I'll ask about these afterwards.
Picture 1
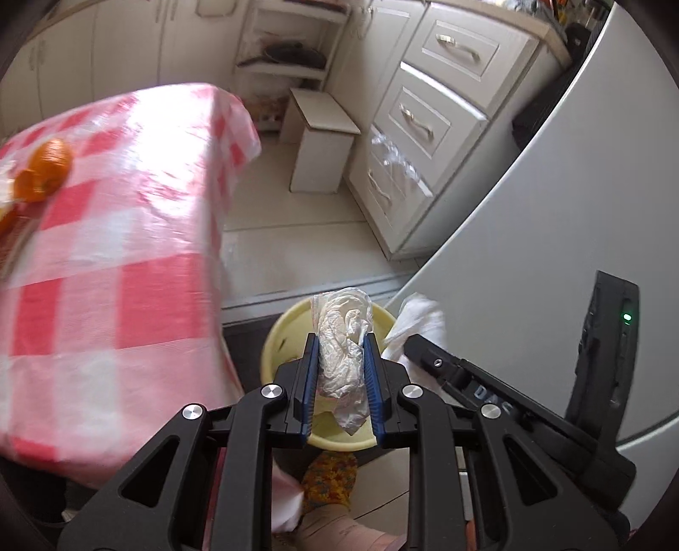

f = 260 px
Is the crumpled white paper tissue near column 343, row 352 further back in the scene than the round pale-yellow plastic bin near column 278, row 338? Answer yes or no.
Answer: No
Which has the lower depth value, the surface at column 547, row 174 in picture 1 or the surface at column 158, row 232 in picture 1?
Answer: That would be the surface at column 158, row 232 in picture 1.
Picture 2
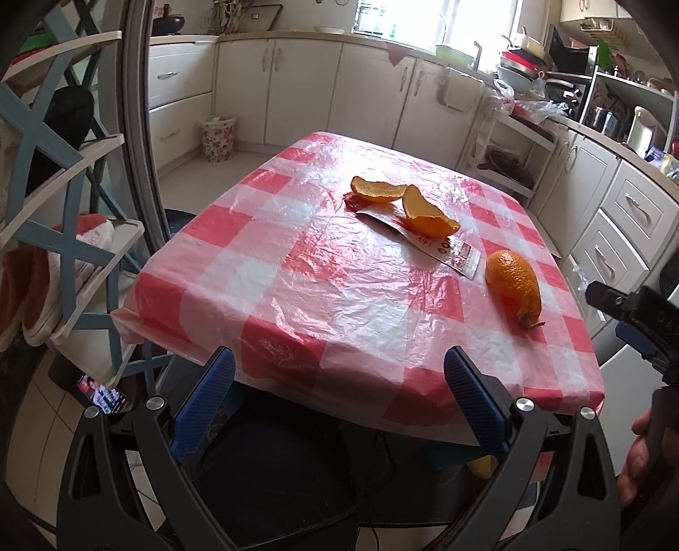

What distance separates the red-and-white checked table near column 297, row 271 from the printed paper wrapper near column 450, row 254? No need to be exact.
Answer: I'd say 17 centimeters.
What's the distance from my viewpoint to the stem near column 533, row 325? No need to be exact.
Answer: About 21 centimeters.
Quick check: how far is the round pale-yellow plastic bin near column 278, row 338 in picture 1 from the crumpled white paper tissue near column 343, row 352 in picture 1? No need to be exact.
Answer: About 23 centimeters, straight-line.
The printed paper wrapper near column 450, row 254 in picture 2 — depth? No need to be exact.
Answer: The depth is 27 centimeters.
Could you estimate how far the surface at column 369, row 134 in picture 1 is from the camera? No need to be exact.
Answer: About 71 centimeters from the camera.
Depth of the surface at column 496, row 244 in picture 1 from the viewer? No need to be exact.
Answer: About 29 centimeters.
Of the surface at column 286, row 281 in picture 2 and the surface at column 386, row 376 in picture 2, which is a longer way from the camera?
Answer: Farther: the surface at column 286, row 281 in picture 2
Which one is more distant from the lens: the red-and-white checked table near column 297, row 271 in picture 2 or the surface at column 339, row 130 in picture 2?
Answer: the surface at column 339, row 130 in picture 2
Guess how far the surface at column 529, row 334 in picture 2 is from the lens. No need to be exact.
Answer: 21 centimeters from the camera.
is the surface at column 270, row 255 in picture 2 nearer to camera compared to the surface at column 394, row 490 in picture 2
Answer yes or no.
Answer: Yes
